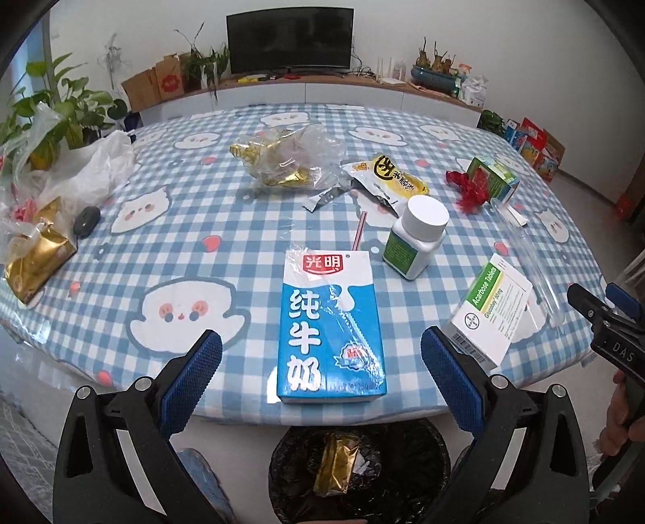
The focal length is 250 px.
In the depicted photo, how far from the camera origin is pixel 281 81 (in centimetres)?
110.3

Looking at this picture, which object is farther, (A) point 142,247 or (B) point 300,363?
(A) point 142,247

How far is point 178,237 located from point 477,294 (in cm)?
31.3

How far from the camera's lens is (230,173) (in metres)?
0.321

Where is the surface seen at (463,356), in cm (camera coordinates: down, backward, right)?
(3.6, -8.1, 5.6)

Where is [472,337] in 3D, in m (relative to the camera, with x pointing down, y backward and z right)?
(0.059, -0.168, 0.123)

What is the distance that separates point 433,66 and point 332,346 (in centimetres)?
171.5

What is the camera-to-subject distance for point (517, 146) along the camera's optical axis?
1398mm

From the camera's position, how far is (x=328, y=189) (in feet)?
0.925

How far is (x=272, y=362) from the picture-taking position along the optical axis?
0.177 metres

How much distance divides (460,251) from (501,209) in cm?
15.2

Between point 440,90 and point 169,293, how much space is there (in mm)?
1755

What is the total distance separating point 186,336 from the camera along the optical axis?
18.4 cm

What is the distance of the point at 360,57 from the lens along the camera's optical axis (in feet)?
3.726

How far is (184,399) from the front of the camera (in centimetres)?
7.0

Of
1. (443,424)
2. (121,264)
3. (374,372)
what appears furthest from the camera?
(443,424)

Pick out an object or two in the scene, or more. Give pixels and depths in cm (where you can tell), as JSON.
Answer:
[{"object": "gold wrapper", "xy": [337, 463]}, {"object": "white pill bottle", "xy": [415, 238], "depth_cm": 18.9}, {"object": "black-lined trash bin", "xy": [358, 471]}, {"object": "checked tablecloth", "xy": [202, 258], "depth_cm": 23.2}, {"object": "blue milk carton", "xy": [330, 325], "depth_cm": 15.3}]

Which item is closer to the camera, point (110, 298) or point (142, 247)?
point (110, 298)
